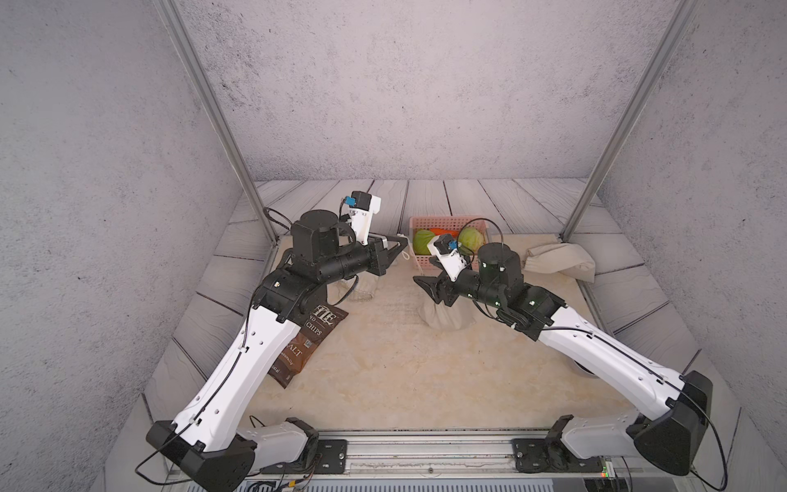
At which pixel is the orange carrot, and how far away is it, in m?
(437, 231), 1.232 m
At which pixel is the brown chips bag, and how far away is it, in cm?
(324, 321), 95.5 cm
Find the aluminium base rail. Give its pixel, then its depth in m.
(379, 455), 0.758 m
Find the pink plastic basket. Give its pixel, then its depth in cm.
(470, 232), 113.6 cm
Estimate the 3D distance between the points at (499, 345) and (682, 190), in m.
0.607
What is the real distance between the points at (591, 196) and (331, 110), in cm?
91.9
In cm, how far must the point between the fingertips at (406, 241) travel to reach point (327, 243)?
19.4
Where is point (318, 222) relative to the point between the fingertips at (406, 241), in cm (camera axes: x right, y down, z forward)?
-13.3, -1.9, -15.9
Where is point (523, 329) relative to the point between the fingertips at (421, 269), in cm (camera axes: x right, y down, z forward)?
15.9, 9.4, -18.9
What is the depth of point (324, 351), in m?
0.928
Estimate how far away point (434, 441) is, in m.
0.778
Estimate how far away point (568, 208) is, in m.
1.179
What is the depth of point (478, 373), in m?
0.883
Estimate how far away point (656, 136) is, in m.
0.828
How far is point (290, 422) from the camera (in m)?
0.661
